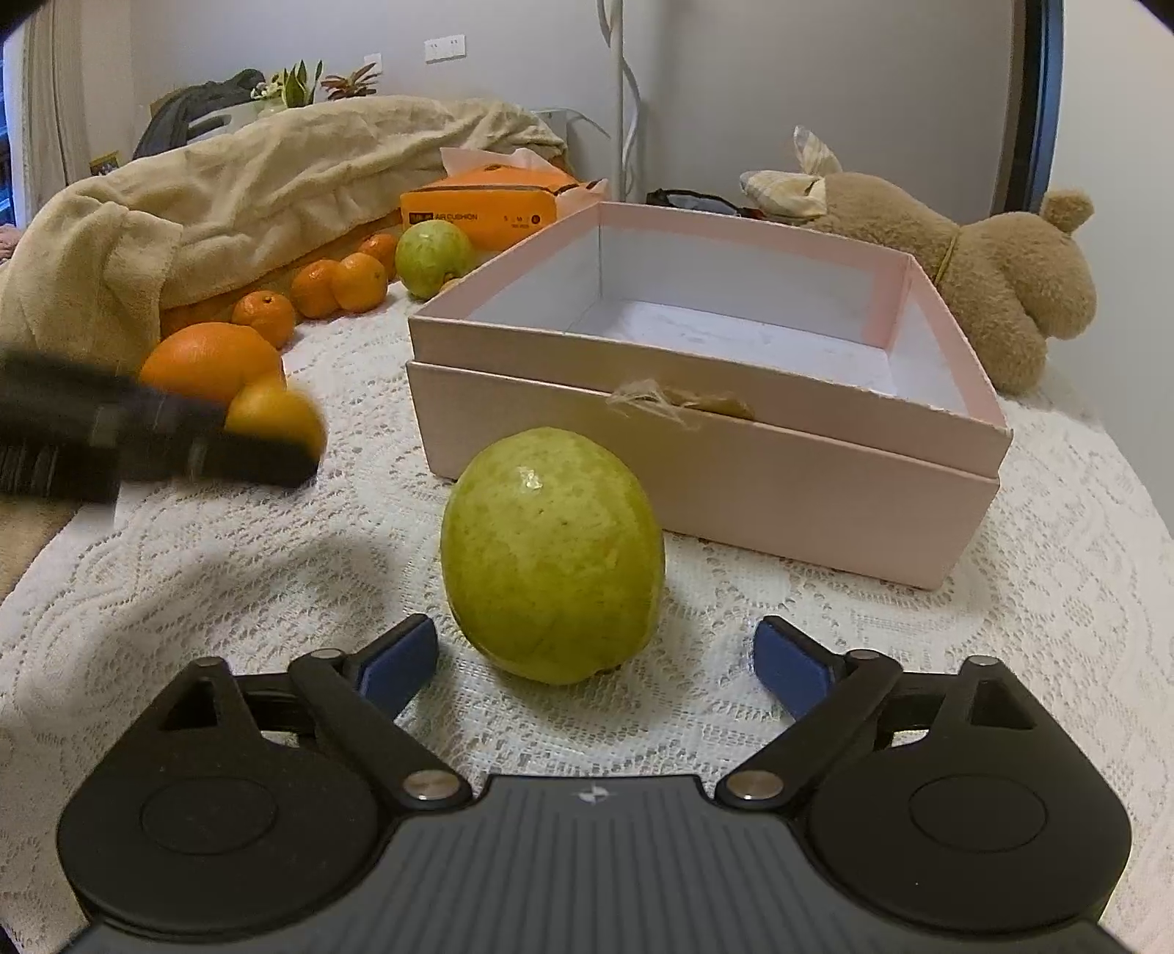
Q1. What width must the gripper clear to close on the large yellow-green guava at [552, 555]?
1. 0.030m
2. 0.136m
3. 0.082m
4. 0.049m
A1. 4

